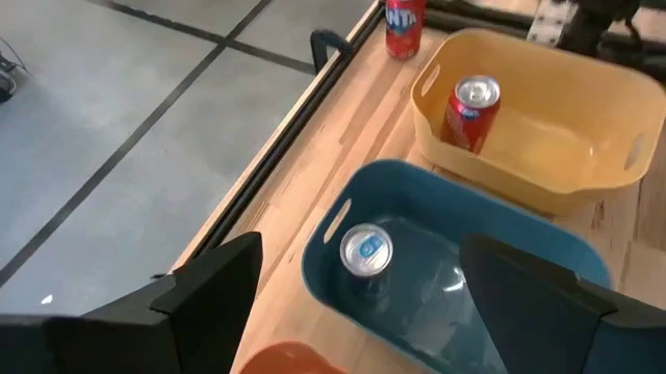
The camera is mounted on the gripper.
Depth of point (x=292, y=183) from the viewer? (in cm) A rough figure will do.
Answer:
~54 cm
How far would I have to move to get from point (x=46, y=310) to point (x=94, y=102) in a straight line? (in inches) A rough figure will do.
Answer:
~47 in
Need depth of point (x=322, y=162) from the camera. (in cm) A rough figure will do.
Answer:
~56 cm
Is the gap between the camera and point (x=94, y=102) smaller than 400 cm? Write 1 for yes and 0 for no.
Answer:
1
